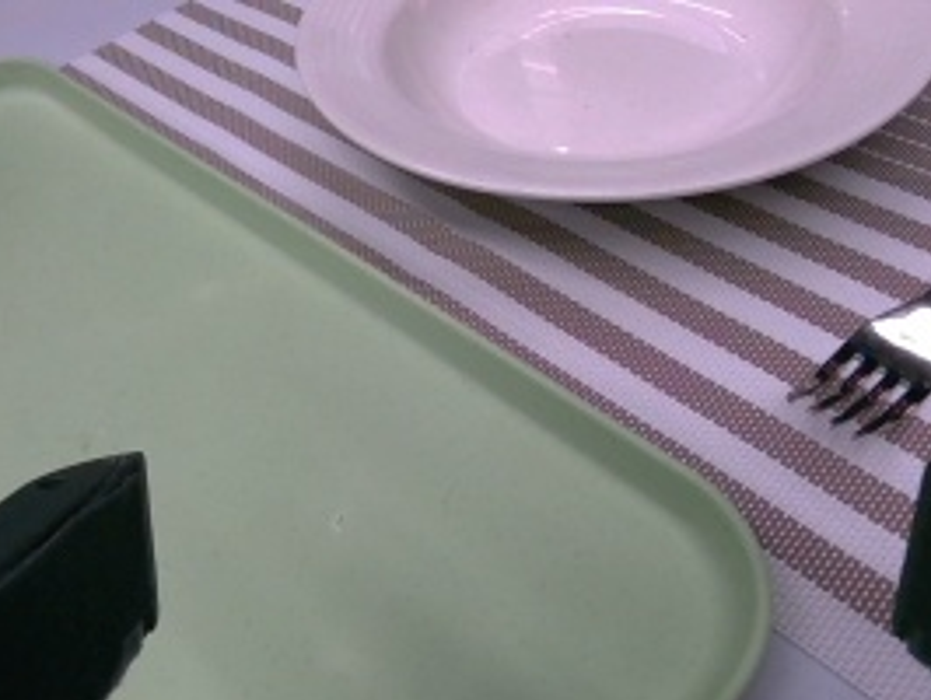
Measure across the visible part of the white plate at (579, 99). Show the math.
Real size ≈ 17.2 cm
Opposite edges: (316, 99), (911, 99)
Size in pixels = 911 - 316 = 595 px
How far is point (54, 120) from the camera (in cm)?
31.1
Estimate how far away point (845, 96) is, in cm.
21.9
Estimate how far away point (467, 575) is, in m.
0.17
